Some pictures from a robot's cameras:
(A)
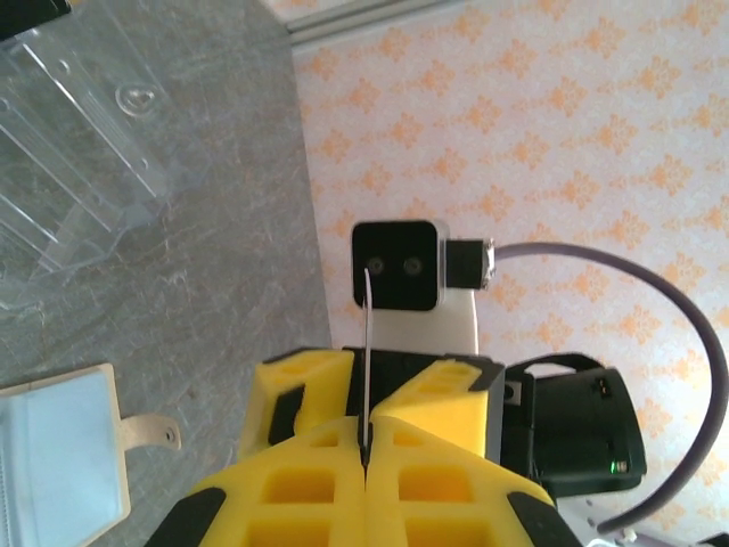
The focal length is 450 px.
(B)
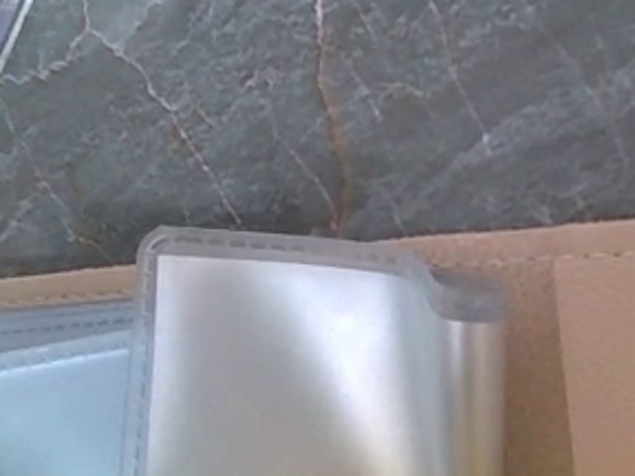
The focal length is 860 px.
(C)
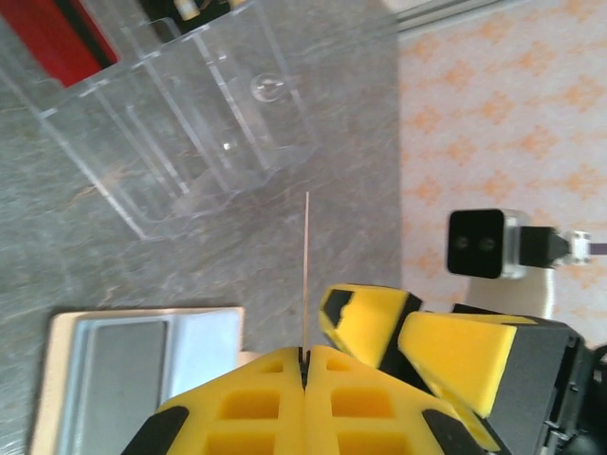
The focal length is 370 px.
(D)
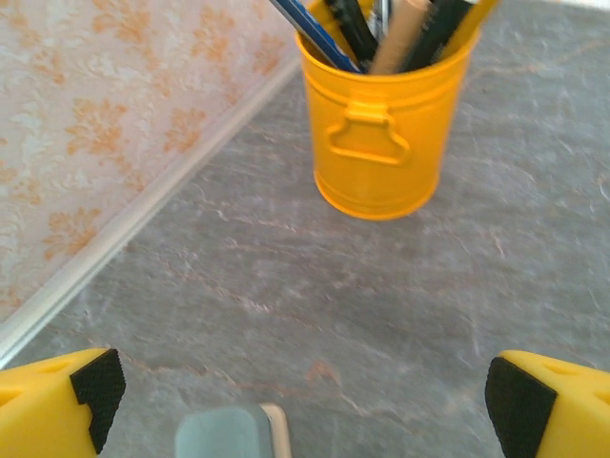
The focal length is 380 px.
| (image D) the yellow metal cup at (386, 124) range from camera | 7.3 in |
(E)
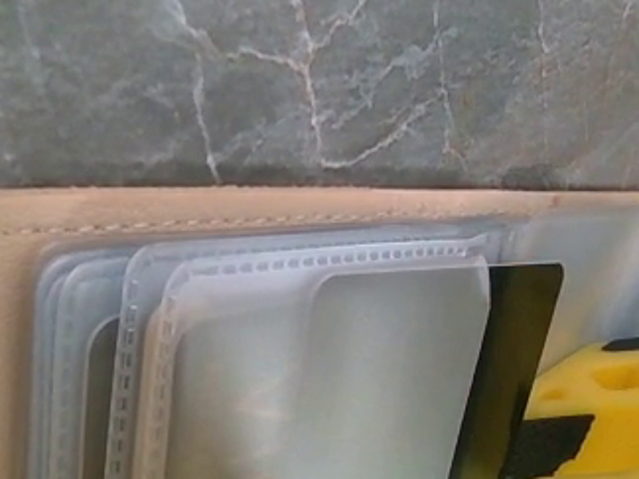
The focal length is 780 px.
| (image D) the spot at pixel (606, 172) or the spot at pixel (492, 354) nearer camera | the spot at pixel (492, 354) |
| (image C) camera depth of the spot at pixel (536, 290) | 8.2 in |
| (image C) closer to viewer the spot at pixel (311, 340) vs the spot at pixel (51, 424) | the spot at pixel (51, 424) |
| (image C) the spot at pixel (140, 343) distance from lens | 9.9 in |
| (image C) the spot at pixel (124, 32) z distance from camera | 9.8 in |
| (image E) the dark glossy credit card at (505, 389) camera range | 5.1 in |
